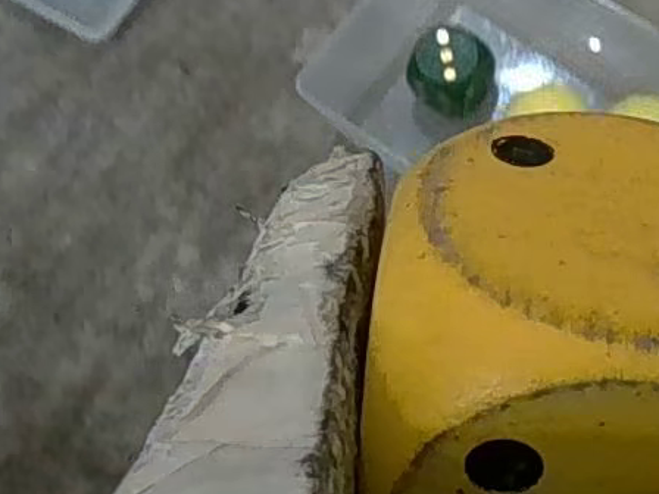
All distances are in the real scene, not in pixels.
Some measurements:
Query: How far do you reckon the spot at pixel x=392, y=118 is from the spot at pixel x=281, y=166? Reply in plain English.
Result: roughly 0.089 m
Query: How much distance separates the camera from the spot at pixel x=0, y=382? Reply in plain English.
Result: 0.734 m or so.
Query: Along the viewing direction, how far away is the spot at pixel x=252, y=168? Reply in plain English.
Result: Approximately 0.736 m.
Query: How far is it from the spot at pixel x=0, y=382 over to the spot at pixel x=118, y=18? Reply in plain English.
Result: Somewhere around 0.294 m.
